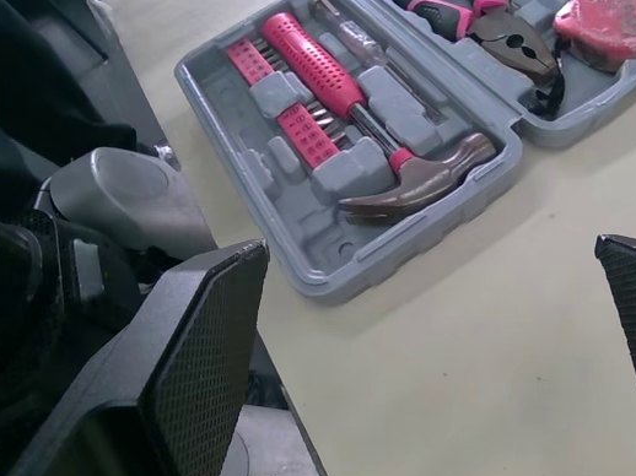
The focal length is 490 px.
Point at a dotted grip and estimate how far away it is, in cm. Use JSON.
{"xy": [305, 133], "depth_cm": 25.2}
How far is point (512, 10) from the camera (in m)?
0.269
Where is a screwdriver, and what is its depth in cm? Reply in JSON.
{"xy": [362, 46], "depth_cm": 28.2}
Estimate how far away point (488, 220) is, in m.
0.222
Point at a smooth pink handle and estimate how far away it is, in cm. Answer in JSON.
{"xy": [318, 70], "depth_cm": 27.3}
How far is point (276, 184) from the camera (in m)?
0.245
